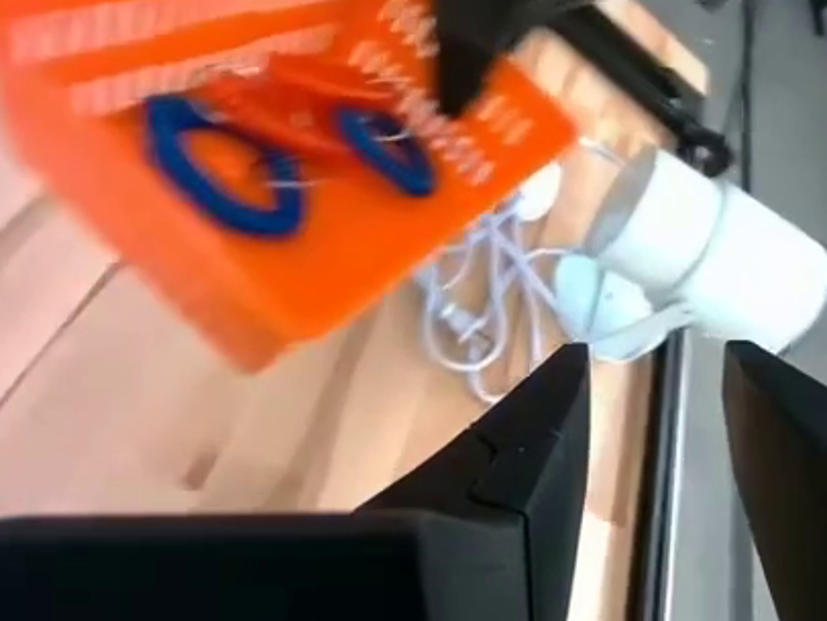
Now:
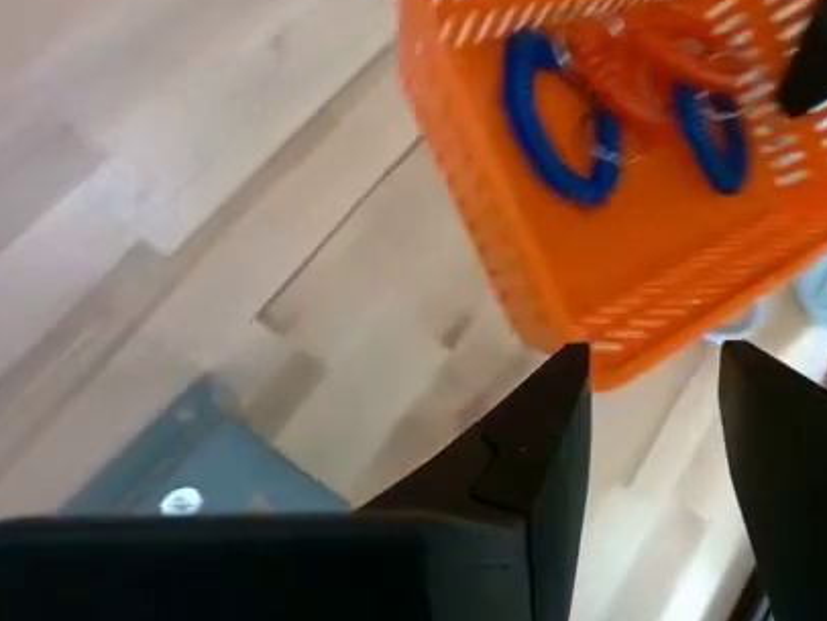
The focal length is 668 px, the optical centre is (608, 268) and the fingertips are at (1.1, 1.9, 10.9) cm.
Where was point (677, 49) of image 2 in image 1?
[326, 81]
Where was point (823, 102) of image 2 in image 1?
[476, 96]
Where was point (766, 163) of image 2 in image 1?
[452, 168]
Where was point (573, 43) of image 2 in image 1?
[217, 101]
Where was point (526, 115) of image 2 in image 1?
[190, 171]
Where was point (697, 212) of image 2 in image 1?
[397, 221]
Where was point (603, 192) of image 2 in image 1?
[296, 220]
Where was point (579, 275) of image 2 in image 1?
[295, 294]
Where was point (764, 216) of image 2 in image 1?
[464, 210]
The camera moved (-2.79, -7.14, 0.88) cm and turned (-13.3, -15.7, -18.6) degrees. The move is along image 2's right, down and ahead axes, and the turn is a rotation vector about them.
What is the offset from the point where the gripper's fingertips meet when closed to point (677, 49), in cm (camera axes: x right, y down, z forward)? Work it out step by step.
Match in image 1: (326, 81)
Lens distortion: small
Without the rotation = (326, 81) rotated by (13.3, 15.7, 18.6) degrees = (604, -138)
Disparity in y = -138 − 49 = -187 px
Pixels from centre = -138 − 268 = -406 px
Depth = (focal length × move down − pixels from centre × move ahead) / disparity = (668 × (-7.14) − (-406) × 0.88) / (-187) = (-4769.52 − (-357.28)) / (-187) = -4412.24 / (-187) = 23.6 cm
Right of the camera = (x − centre x) × depth / focal length = (677 − 608) × 23.6 / 668 = 2.4 cm
Down from the camera = (y − centre y) × depth / focal length = (49 − 268) × 23.6 / 668 = -7.7 cm
From the fingertips = (right, down, depth) − fingertips = (2.4, -7.7, 23.6) − (1.1, 1.9, 10.9) = (1.3, -9.6, 12.7) cm
Would closing now pinch that exact spot? no
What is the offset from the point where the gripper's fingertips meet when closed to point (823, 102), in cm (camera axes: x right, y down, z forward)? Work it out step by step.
Match in image 1: (476, 96)
Lens distortion: small
Without the rotation = (476, 96) rotated by (13.3, 15.7, 18.6) degrees = (749, -87)
Disparity in y = -87 − 102 = -189 px
Pixels from centre = -87 − 268 = -355 px
Depth = (focal length × move down − pixels from centre × move ahead) / disparity = (668 × (-7.14) − (-355) × 0.88) / (-189) = (-4769.52 − (-312.4)) / (-189) = -4457.12 / (-189) = 23.6 cm
Right of the camera = (x − centre x) × depth / focal length = (823 − 608) × 23.6 / 668 = 7.6 cm
Down from the camera = (y − centre y) × depth / focal length = (102 − 268) × 23.6 / 668 = -5.9 cm
From the fingertips = (right, down, depth) − fingertips = (7.6, -5.9, 23.6) − (1.1, 1.9, 10.9) = (6.5, -7.8, 12.7) cm
Would closing now pinch that exact spot? no
